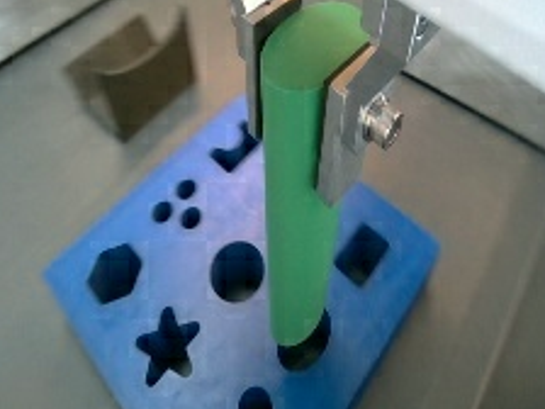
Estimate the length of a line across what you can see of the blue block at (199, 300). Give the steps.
Physical size ≈ 23.4 cm
Edge pixels: (94, 227), (352, 406)
Size in the image = √((352 - 94)² + (406 - 227)²) = 314 px
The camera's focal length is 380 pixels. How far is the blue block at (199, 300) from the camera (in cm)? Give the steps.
Distance = focal length × physical size / size in the image = 380 × 23.4 / 314 = 28.3 cm
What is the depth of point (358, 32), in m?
0.134
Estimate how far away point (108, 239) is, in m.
0.317
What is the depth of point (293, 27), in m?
0.133
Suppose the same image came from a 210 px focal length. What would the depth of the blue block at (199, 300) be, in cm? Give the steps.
Distance = focal length × physical size / size in the image = 210 × 23.4 / 314 = 15.6 cm
